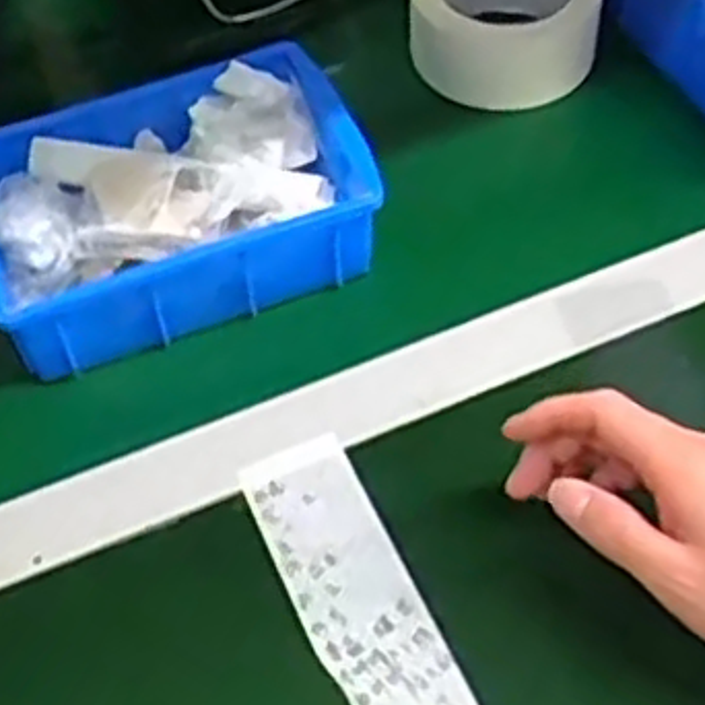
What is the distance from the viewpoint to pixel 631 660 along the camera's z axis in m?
0.488

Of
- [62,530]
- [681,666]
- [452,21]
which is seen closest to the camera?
[681,666]

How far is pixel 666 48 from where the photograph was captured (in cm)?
69.0

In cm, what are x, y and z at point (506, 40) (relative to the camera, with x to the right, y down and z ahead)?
(8.8, -18.0, 66.6)

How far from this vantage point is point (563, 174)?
72.1 centimetres

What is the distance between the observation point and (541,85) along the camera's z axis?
0.687 metres

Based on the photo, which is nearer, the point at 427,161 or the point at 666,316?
the point at 666,316

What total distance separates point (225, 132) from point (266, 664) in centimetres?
26.5

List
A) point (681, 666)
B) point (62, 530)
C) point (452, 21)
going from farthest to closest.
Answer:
point (452, 21) > point (62, 530) > point (681, 666)

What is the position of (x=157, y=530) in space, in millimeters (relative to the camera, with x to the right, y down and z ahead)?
(-89, 81, 542)

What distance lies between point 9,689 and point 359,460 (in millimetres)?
181

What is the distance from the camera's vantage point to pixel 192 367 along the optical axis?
715 mm

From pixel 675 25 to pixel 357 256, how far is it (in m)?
0.241

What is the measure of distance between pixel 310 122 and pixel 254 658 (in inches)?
10.73

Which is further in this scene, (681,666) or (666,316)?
(666,316)

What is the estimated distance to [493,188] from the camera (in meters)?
0.728

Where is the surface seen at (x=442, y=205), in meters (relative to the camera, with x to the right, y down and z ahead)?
(0.055, -0.092, 0.726)

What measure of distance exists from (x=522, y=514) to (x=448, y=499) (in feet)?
0.111

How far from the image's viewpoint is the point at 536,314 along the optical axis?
584mm

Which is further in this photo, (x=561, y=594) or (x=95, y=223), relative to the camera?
(x=95, y=223)

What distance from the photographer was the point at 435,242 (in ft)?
2.381

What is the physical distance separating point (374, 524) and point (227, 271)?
5.59 inches

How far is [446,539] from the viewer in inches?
20.43
